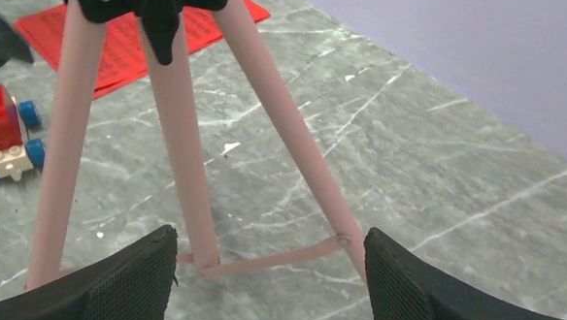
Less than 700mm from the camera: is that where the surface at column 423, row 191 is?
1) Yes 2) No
1) Yes
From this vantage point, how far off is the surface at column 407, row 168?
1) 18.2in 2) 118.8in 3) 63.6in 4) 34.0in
1) 18.2in
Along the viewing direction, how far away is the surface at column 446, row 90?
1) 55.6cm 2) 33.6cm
1) 55.6cm
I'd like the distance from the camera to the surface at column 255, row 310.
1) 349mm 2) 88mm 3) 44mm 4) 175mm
1) 349mm
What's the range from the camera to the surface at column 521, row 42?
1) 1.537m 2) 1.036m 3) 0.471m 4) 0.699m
3) 0.471m
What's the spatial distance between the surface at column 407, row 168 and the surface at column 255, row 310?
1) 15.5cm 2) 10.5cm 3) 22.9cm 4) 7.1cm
3) 22.9cm
